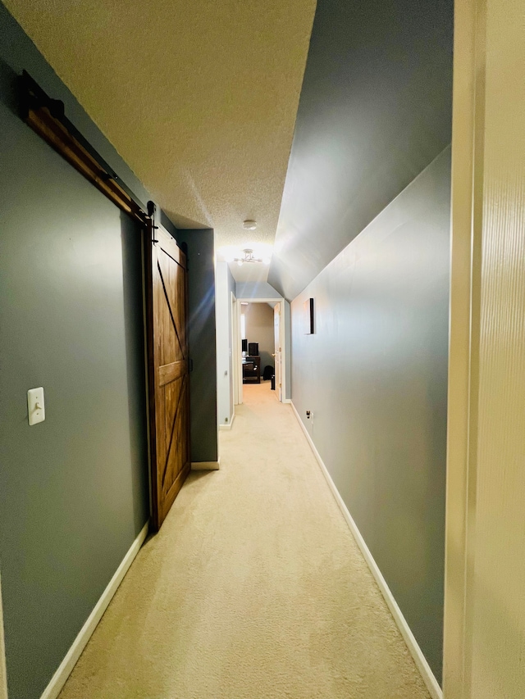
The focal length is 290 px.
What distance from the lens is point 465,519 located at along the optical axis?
1.68 ft

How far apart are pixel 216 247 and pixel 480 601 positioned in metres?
3.40

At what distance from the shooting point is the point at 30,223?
39.4 inches

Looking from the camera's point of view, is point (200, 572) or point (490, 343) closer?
point (490, 343)

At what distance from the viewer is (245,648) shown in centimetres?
123

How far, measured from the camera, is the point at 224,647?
1.24m

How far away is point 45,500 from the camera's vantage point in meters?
1.05

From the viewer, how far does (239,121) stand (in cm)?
138

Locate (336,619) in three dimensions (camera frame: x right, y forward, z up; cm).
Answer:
(35, 136, -127)

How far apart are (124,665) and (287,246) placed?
3.15 metres

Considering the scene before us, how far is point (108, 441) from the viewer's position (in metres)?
1.50

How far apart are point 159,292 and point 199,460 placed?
179cm

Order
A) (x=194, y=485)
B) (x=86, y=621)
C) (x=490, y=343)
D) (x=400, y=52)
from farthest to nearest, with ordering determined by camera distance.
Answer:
(x=194, y=485) > (x=86, y=621) > (x=400, y=52) > (x=490, y=343)

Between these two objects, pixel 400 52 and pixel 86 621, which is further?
pixel 86 621

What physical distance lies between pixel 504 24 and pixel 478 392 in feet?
1.78

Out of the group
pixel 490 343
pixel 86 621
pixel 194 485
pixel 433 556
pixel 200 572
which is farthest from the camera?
pixel 194 485

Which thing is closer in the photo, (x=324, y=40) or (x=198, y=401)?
(x=324, y=40)

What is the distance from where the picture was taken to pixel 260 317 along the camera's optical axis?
952 centimetres

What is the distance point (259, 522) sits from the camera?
2.11 metres

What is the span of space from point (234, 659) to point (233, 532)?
812mm

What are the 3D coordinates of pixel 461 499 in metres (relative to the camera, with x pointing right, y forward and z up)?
(0.36, 0.52, -0.27)

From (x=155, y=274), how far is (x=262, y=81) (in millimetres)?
1238

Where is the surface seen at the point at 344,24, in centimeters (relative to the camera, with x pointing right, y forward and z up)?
(25, 87, 98)
